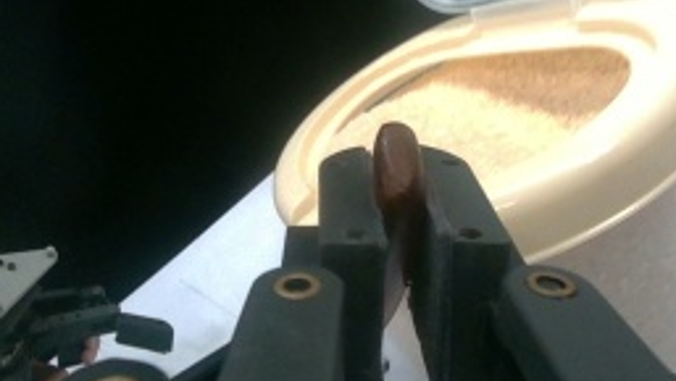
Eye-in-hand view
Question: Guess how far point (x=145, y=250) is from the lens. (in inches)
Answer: 49.4 in.

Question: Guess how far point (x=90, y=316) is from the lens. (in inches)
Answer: 15.6 in.

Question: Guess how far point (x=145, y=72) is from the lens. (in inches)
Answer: 47.2 in.

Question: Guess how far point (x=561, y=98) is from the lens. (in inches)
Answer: 10.8 in.

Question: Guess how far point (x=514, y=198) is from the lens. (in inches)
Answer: 7.1 in.

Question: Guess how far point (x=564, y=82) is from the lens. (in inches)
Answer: 10.9 in.

